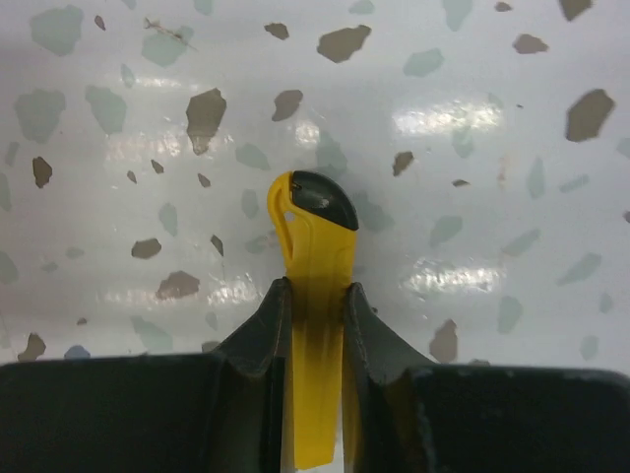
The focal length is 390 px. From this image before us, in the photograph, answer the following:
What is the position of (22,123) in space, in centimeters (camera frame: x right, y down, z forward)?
(-12.1, -4.8, 15.3)

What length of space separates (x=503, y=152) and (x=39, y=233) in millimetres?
193

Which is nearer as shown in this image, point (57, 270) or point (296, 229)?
point (296, 229)

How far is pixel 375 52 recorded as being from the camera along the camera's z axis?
138mm

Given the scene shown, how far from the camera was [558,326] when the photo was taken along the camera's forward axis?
0.159 m

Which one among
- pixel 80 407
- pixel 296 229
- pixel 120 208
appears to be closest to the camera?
pixel 80 407

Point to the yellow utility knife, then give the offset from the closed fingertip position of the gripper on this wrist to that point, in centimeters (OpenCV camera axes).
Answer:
[315, 241], offset (-0.1, -1.8, -1.9)

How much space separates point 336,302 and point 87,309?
124 millimetres

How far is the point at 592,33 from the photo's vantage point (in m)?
0.131

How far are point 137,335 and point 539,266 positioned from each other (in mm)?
175

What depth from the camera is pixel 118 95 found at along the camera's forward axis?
0.148 meters

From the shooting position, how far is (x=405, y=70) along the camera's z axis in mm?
139

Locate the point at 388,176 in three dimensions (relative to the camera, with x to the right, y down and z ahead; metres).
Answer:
(0.025, -0.025, 0.149)

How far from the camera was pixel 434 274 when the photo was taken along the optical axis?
0.157 meters

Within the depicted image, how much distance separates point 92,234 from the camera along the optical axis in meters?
0.163

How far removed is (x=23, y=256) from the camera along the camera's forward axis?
6.64 inches

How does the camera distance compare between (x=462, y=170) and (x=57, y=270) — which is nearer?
(x=462, y=170)

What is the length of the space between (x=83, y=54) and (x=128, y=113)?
26 mm
